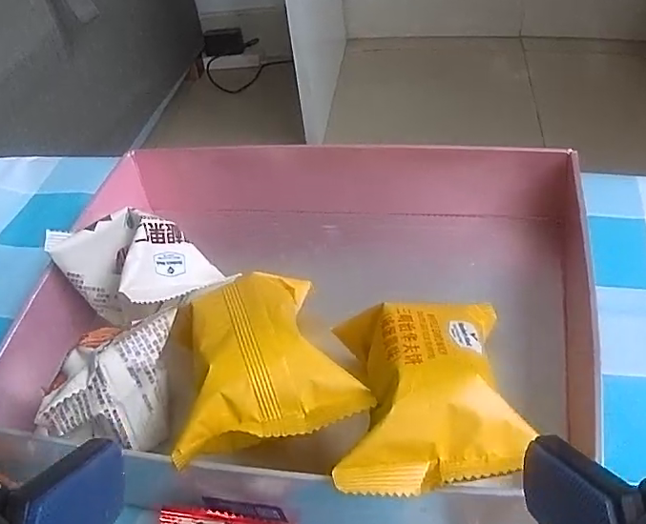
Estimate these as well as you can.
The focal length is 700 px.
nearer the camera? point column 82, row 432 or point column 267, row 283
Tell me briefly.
That would be point column 82, row 432.
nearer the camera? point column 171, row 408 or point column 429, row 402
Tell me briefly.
That would be point column 429, row 402.
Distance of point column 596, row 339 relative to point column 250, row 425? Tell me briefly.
I get 5.2 inches.
